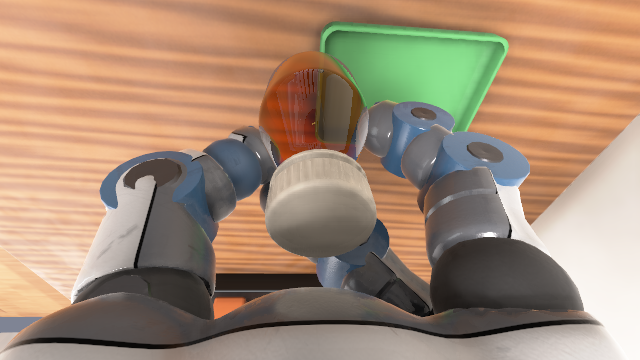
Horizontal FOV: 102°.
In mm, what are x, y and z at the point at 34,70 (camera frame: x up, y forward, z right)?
(82, 194, -213)

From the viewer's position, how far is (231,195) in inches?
3.41

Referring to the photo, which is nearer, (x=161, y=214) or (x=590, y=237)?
(x=161, y=214)

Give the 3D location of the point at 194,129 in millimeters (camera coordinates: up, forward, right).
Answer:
(45, 232, -112)

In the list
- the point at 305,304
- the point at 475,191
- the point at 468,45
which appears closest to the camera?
the point at 305,304

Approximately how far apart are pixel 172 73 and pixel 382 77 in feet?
0.531

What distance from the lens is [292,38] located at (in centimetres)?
18.6

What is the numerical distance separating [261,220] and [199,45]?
7.77 inches

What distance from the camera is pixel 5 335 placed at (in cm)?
265.7

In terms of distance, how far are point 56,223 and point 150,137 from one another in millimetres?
197

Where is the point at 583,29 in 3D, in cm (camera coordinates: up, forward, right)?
(10.9, 18.9, 19.1)

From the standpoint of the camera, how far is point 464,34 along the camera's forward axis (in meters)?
0.173

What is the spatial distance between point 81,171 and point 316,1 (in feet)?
0.896

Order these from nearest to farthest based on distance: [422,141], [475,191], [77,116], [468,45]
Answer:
1. [475,191]
2. [422,141]
3. [468,45]
4. [77,116]

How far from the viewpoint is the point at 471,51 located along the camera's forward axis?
19.3 centimetres

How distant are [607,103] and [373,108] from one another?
0.271 meters

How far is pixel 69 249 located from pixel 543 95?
22.07 inches

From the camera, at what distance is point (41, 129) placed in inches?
8.90

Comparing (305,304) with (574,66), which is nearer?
(305,304)

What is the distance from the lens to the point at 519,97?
0.222 m

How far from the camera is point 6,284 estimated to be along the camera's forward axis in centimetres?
203.8

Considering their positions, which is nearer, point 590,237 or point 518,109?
point 518,109

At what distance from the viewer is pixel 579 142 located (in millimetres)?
256
